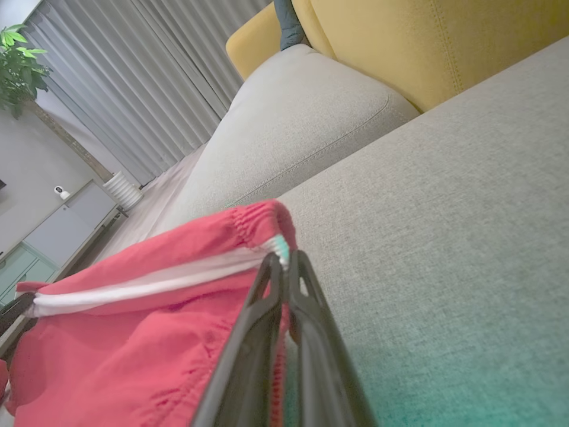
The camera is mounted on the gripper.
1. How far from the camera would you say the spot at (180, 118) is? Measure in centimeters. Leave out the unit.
361.6
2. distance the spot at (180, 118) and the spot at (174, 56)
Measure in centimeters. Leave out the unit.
66.6
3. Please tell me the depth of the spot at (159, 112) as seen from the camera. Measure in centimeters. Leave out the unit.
356.1
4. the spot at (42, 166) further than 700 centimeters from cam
no
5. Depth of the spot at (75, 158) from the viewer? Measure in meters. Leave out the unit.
3.218
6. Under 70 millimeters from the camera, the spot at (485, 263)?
no
